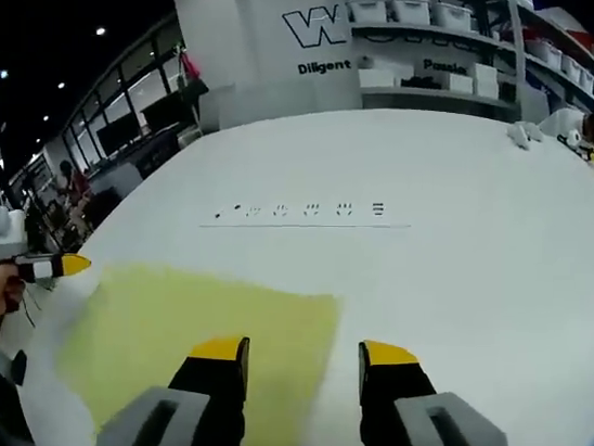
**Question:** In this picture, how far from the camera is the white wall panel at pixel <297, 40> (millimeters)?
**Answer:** 1778 millimeters.

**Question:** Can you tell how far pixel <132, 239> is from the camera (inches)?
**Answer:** 13.9 inches.

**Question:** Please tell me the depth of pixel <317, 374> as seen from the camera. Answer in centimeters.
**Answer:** 13.7 centimeters.

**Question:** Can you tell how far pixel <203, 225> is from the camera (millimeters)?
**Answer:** 325 millimeters.

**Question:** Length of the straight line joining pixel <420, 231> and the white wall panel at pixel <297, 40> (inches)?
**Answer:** 95.8 inches.

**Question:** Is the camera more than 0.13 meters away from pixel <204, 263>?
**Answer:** Yes.

